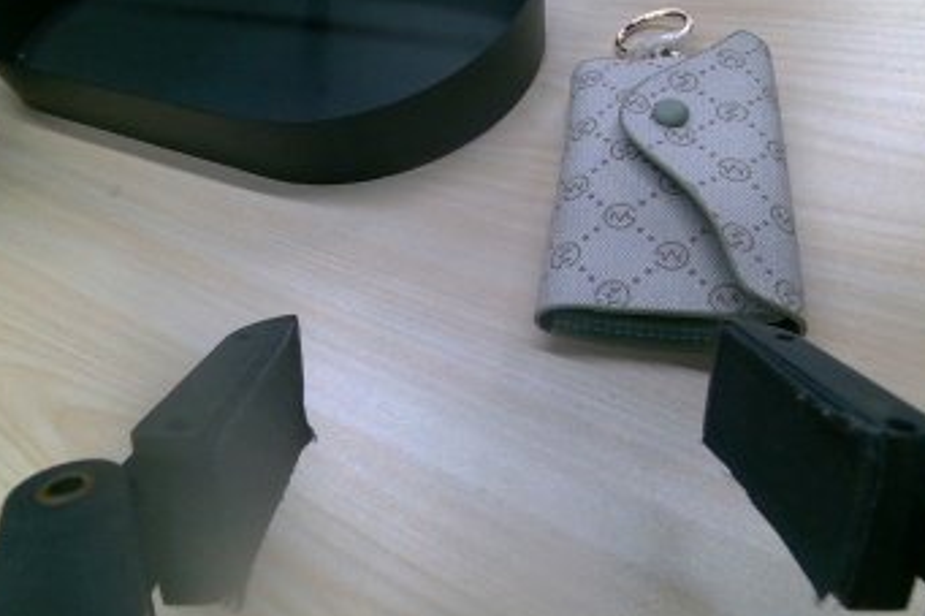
Question: Suppose the shiny metal clasp moved straight down the image without any sideways drift. Would it end up in the right half of the frame?
A: yes
B: no
Answer: A

Question: Compared with the spot now at the image centre, does the grey monogrammed fabric key pouch slip out of the picture later or earlier when the camera turns right?
A: earlier
B: later
Answer: B

Question: With y measured downward from the top of the image, whose center has the lower y number, the grey monogrammed fabric key pouch or the shiny metal clasp?
A: the grey monogrammed fabric key pouch
B: the shiny metal clasp
Answer: B

Question: Working up from the photo's lower edge, would the grey monogrammed fabric key pouch be met sooner than the shiny metal clasp?
A: no
B: yes
Answer: B

